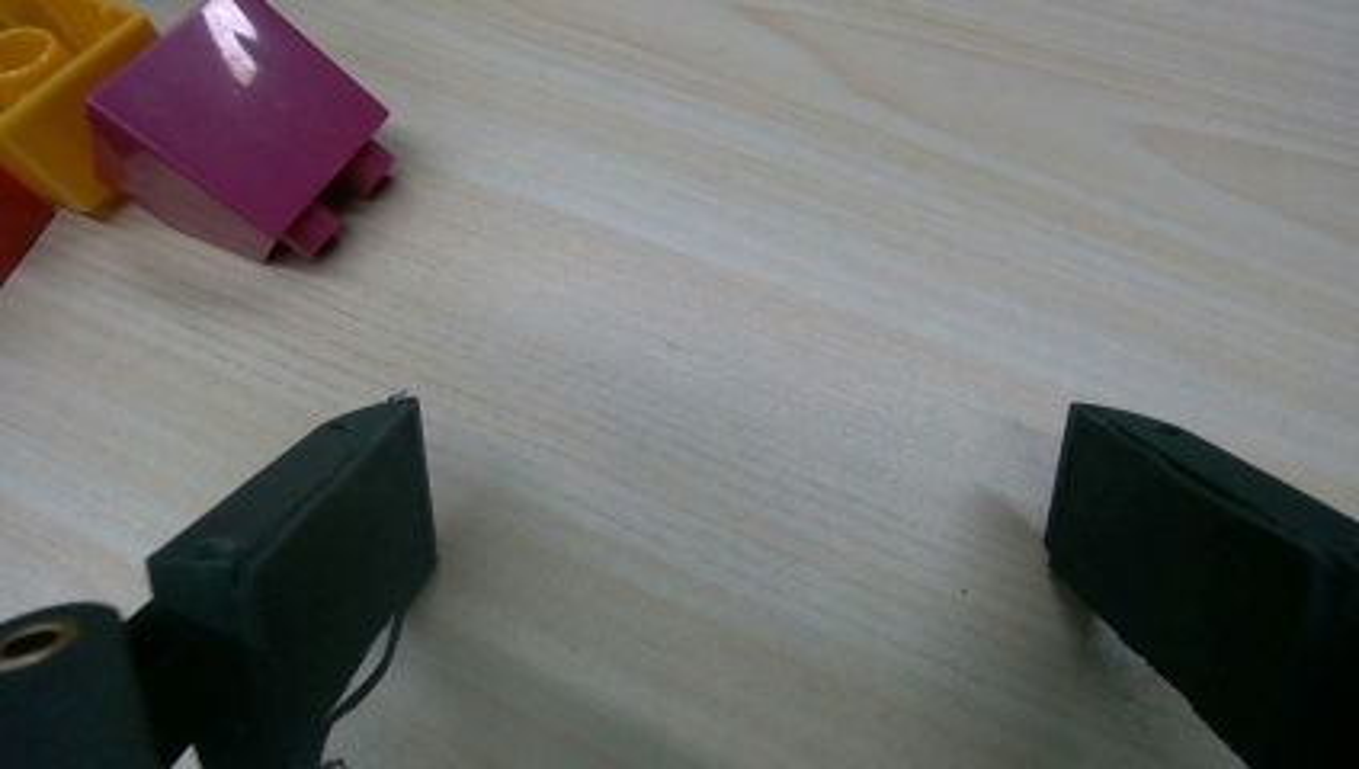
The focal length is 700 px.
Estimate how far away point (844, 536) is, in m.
0.103
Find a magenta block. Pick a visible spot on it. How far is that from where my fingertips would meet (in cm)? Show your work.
Where the fingertips would meet: at (732, 437), depth ≈ 11.2 cm
Magenta block: at (232, 120), depth ≈ 10.7 cm
Ahead = object depth − fingertip depth = 10.7 − 11.2 = -0.5 cm
Right of the fingertips ≈ -7.8 cm
Down from the fingertips ≈ -5.0 cm
Distance = √(ahead² + right² + down²) = √((-0.5)² + (-7.8)² + (-5.0)²) = 9.3 cm
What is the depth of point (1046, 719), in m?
0.092
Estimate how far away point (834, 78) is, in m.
0.146
